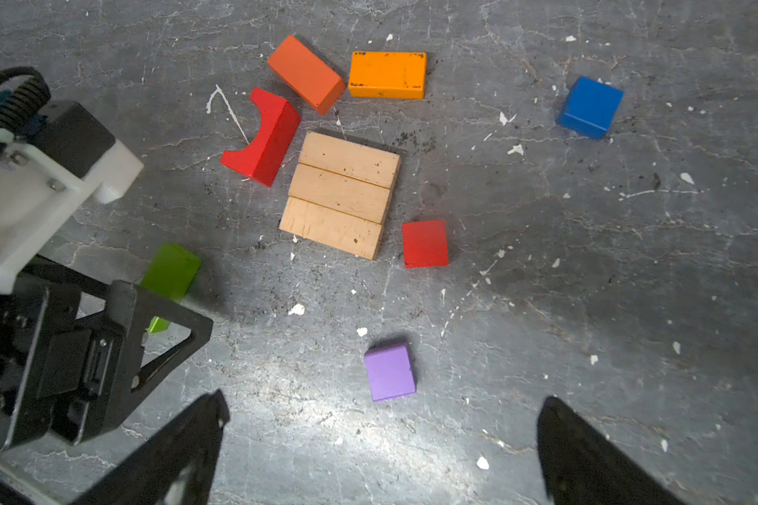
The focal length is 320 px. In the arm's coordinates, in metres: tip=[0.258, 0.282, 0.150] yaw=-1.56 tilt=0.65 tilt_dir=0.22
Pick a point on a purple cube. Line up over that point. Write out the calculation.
Purple cube: at (392, 382)
Going straight down, the gripper lands at: (408, 337)
Error right in the picture ≈ -0.010 m
Error up in the picture ≈ -0.025 m
Picture right, in the arm's axes = (cos(yaw), sin(yaw)) = (cos(-1.56), sin(-1.56)) = (0.011, -1.000)
Picture up, in the arm's axes = (-sin(yaw), cos(yaw)) = (1.000, 0.011)
Move = error right × picture right + error up × picture up = -0.010 × (0.011, -1.000) + (-0.025) × (1.000, 0.011) = (-0.025, 0.010) m
Target = tip + move = (0.258, 0.282) + (-0.025, 0.010) = (0.233, 0.292) m
Length of the move = √((-0.025)² + 0.010²) = 0.027 m
Lined up already (within 0.02 m)? 0.027 ≥ 0.02, so no
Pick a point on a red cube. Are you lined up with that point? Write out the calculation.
Red cube: at (423, 234)
Going straight down, the gripper lands at: (408, 337)
Error right in the picture ≈ 0.013 m
Error up in the picture ≈ 0.067 m
Picture right, in the arm's axes = (cos(yaw), sin(yaw)) = (cos(-1.56), sin(-1.56)) = (0.011, -1.000)
Picture up, in the arm's axes = (-sin(yaw), cos(yaw)) = (1.000, 0.011)
Move = error right × picture right + error up × picture up = 0.013 × (0.011, -1.000) + 0.067 × (1.000, 0.011) = (0.067, -0.012) m
Target = tip + move = (0.258, 0.282) + (0.067, -0.012) = (0.325, 0.270) m
Length of the move = √(0.067² + (-0.012)²) = 0.068 m
Lined up (within 0.02 m)? 0.068 ≥ 0.02, so no
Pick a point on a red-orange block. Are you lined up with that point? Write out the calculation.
Red-orange block: at (311, 78)
Going straight down, the gripper lands at: (408, 337)
Error right in the picture ≈ -0.070 m
Error up in the picture ≈ 0.185 m
Picture right, in the arm's axes = (cos(yaw), sin(yaw)) = (cos(-1.56), sin(-1.56)) = (0.011, -1.000)
Picture up, in the arm's axes = (-sin(yaw), cos(yaw)) = (1.000, 0.011)
Move = error right × picture right + error up × picture up = -0.070 × (0.011, -1.000) + 0.185 × (1.000, 0.011) = (0.184, 0.072) m
Target = tip + move = (0.258, 0.282) + (0.184, 0.072) = (0.442, 0.354) m
Length of the move = √(0.184² + 0.072²) = 0.198 m
Lined up (within 0.02 m)? 0.198 ≥ 0.02, so no
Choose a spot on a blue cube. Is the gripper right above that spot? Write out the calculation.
Blue cube: at (593, 100)
Going straight down, the gripper lands at: (408, 337)
Error right in the picture ≈ 0.131 m
Error up in the picture ≈ 0.150 m
Picture right, in the arm's axes = (cos(yaw), sin(yaw)) = (cos(-1.56), sin(-1.56)) = (0.011, -1.000)
Picture up, in the arm's axes = (-sin(yaw), cos(yaw)) = (1.000, 0.011)
Move = error right × picture right + error up × picture up = 0.131 × (0.011, -1.000) + 0.150 × (1.000, 0.011) = (0.151, -0.129) m
Target = tip + move = (0.258, 0.282) + (0.151, -0.129) = (0.409, 0.153) m
Length of the move = √(0.151² + (-0.129)²) = 0.199 m
Lined up (within 0.02 m)? 0.199 ≥ 0.02, so no
